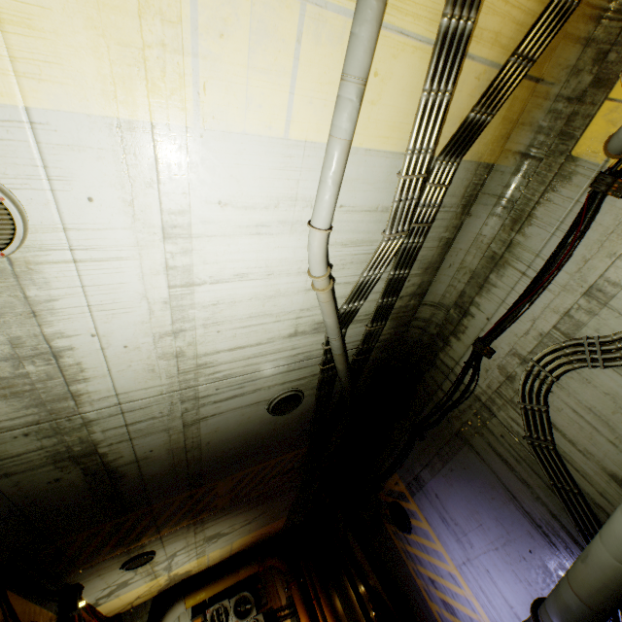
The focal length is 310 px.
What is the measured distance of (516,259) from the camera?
201 inches

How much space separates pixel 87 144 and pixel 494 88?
4.45 metres

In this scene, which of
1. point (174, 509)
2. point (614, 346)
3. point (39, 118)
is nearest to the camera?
point (39, 118)

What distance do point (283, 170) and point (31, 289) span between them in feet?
9.18

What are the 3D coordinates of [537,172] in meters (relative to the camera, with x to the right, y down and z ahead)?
(3.41, -2.08, 4.67)

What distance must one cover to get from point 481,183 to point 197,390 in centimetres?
567

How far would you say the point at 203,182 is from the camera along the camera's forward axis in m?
3.12

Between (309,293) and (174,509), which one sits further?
(174,509)

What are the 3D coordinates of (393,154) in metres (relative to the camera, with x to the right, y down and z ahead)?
(1.03, -1.96, 3.88)

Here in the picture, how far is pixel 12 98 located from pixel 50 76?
310 mm

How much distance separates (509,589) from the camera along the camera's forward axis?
19.9ft

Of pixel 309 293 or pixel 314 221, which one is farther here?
pixel 309 293

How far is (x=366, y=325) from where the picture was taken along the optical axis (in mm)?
6086

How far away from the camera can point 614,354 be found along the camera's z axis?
4.12 metres

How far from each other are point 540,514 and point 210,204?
7123mm

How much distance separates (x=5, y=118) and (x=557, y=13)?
18.1ft

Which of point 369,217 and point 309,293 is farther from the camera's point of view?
point 309,293

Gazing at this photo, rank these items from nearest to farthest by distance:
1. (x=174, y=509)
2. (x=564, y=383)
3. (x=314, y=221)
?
(x=314, y=221) < (x=564, y=383) < (x=174, y=509)

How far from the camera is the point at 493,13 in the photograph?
331 cm

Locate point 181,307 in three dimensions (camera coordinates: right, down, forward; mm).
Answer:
(-1652, -43, 3959)

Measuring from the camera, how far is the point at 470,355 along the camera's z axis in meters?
5.98

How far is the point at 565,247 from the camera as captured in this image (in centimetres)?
450

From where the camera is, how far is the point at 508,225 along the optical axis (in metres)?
5.14
